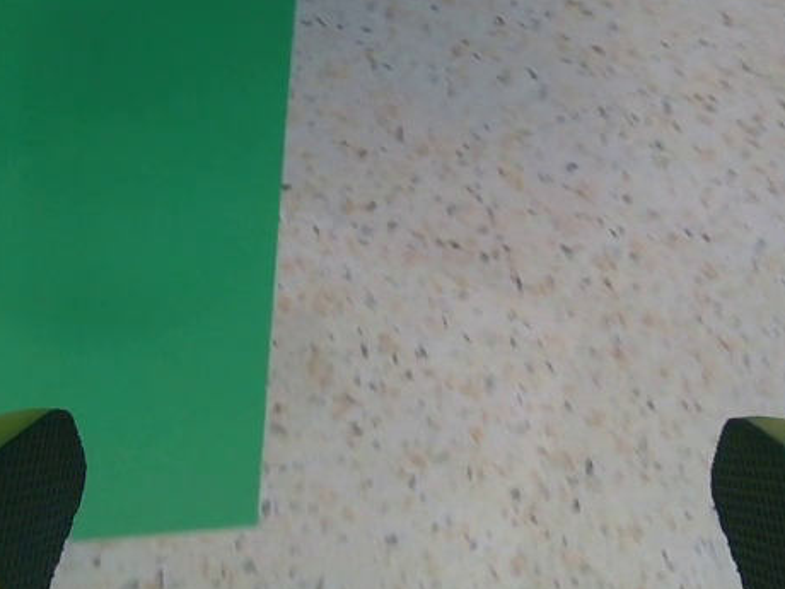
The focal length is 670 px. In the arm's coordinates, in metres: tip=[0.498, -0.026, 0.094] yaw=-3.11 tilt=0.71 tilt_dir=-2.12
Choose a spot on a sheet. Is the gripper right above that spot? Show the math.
Sheet: pixel (46, 134)
Where the gripper would land: (262, 367)
Gap right in the picture: about -0.051 m
Gap up in the picture: about 0.055 m
Picture right, in the arm's axes = (cos(yaw), sin(yaw)) = (cos(-3.11), sin(-3.11)) = (-1.000, -0.032)
Picture up, in the arm's axes = (-sin(yaw), cos(yaw)) = (0.032, -1.000)
Move = gap right * picture right + gap up * picture up = -0.051 * (-1.000, -0.032) + 0.055 * (0.032, -1.000) = (0.053, -0.053) m
New position = tip + move = (0.498, -0.026) + (0.053, -0.053) = (0.551, -0.079) m
Distance to move = sqrt(0.053^2 + (-0.053)^2) = 0.075 m
Lined up (within 0.02 m)? 0.075 >= 0.02, so no
